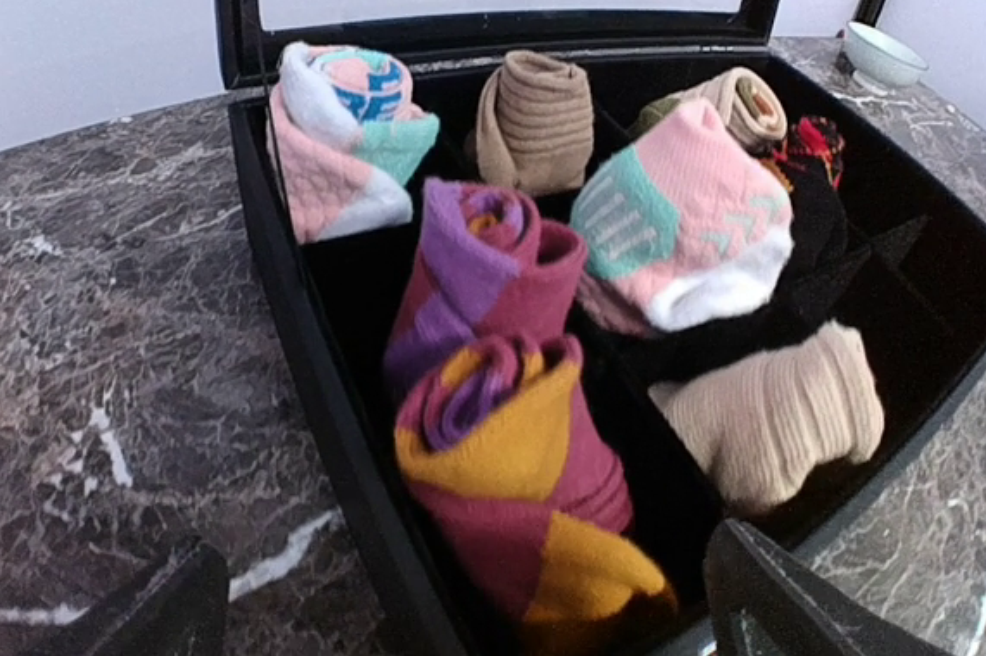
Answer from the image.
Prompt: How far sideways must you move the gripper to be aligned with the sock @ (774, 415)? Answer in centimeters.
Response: 8.7 centimetres right.

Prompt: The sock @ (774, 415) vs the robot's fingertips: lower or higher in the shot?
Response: Higher.

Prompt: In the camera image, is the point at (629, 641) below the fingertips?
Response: Yes.

